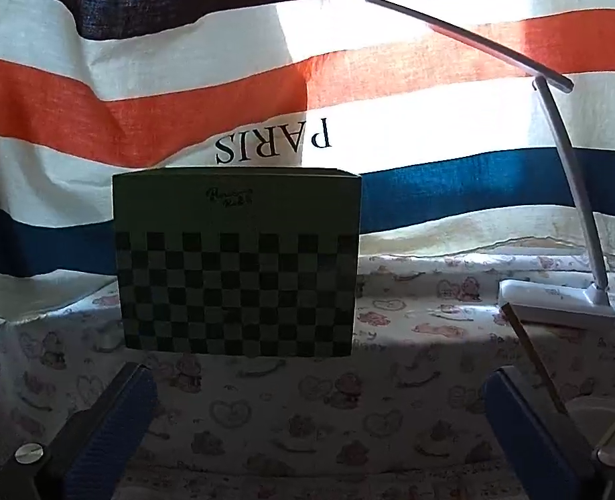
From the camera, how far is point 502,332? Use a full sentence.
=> The camera sees point 502,332 at a depth of 13.4in.
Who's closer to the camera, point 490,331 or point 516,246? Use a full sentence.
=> Weighing point 490,331 against point 516,246 for camera distance, the nearer is point 490,331.
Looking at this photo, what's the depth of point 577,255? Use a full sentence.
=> The camera sees point 577,255 at a depth of 18.7in.
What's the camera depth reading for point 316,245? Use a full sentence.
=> Point 316,245 lies at roughly 11.0in from the camera.
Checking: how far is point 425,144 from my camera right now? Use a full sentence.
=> Looking through the camera, point 425,144 is about 16.2in away.
